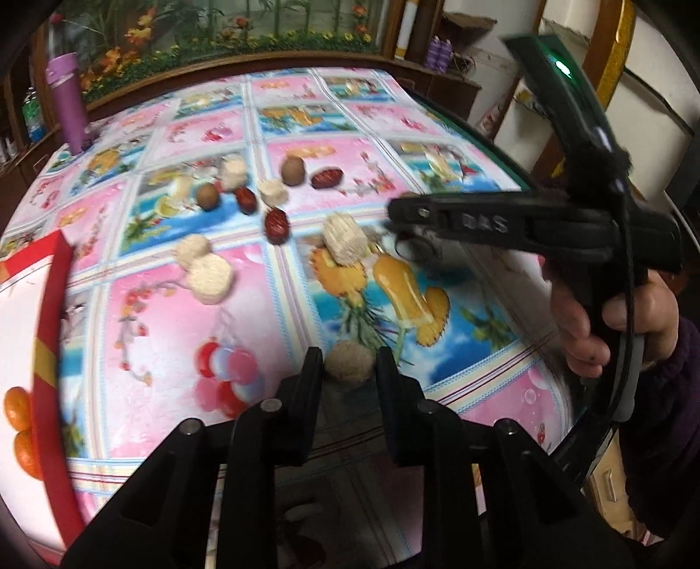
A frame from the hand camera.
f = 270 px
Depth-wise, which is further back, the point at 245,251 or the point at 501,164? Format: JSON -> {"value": "point at 501,164"}
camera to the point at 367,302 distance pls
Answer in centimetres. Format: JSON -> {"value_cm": 16.4}
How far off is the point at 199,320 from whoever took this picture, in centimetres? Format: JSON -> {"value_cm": 14.1}
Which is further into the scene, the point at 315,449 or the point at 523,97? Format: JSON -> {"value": "point at 523,97"}
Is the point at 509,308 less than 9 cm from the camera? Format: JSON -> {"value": false}
